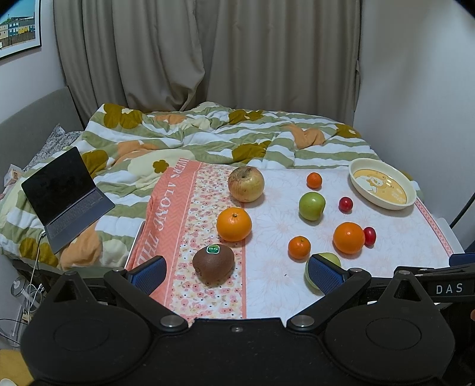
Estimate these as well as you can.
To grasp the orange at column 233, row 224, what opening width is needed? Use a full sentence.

For the orange at column 233, row 224, the width is 2.2 inches.

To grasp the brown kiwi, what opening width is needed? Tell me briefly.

For the brown kiwi, the width is 2.4 inches.

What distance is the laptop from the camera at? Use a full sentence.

The estimated depth of the laptop from the camera is 26.9 inches.

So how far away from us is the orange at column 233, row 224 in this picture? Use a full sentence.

Seen from the camera, the orange at column 233, row 224 lies at a depth of 13.7 inches.

